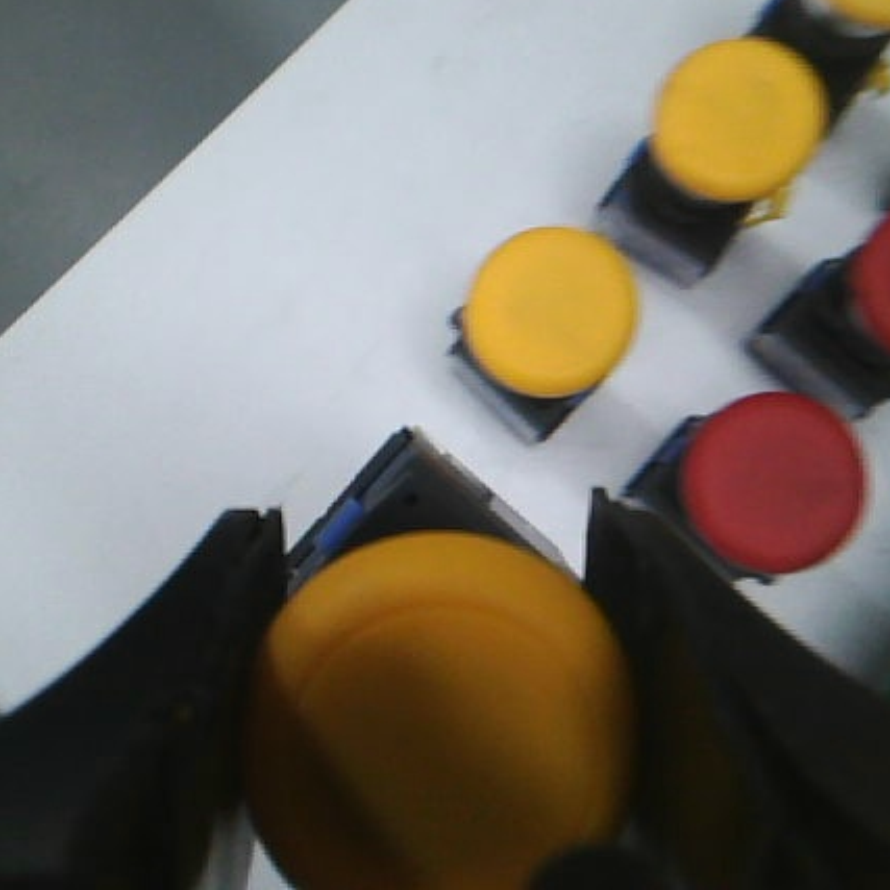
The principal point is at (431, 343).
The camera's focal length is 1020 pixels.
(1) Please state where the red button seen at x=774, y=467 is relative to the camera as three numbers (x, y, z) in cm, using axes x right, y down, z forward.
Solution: 7.2, 2.6, 21.5
